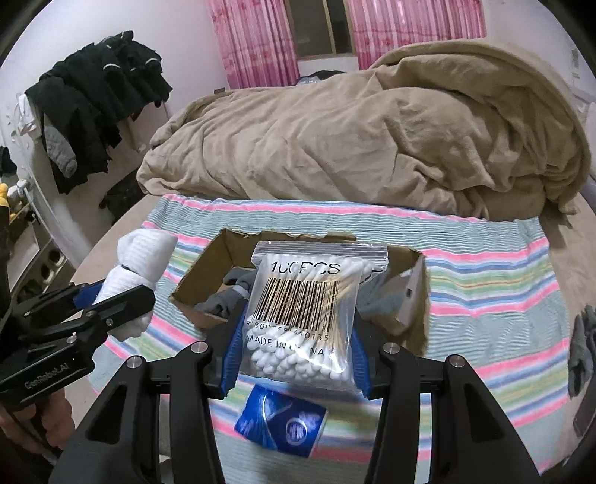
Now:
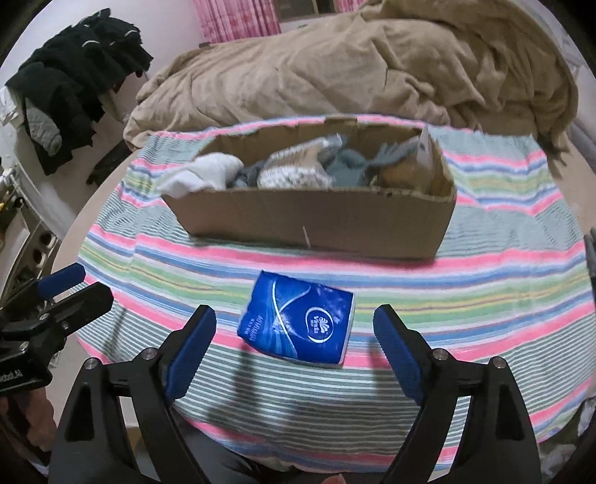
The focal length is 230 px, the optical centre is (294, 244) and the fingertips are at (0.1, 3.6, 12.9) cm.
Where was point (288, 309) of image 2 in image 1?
[273, 419]
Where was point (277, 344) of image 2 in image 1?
[264, 441]
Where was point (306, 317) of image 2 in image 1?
[287, 425]
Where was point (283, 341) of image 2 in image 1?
[268, 441]
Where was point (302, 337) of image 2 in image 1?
[283, 440]
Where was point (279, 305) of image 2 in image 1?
[267, 415]
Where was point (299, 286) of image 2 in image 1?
[284, 401]
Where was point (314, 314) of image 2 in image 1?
[292, 424]
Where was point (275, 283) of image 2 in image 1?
[265, 397]
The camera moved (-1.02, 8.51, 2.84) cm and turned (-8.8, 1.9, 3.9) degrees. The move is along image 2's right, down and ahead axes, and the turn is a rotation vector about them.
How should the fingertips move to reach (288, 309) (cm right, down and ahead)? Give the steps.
Match in image 1: (273, 419)
Lens distortion: too large to triangulate
Estimated depth ≈ 15.3 cm
Right of the camera ≈ -0.4 cm
Down from the camera ≈ 4.5 cm
From the fingertips = (right, down, depth) - fingertips = (-0.4, 4.5, 15.3) - (0.1, 3.6, 12.9) = (-0.5, 0.9, 2.4) cm
Between the fingers? no
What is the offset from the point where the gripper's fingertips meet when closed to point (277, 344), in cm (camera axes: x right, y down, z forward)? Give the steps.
Match in image 1: (264, 441)
Lens distortion: too large to triangulate
Estimated depth ≈ 14.2 cm
Right of the camera ≈ -1.1 cm
Down from the camera ≈ 6.6 cm
From the fingertips = (right, down, depth) - fingertips = (-1.1, 6.6, 14.2) - (0.1, 3.6, 12.9) = (-1.2, 3.0, 1.3) cm
Between the fingers? no
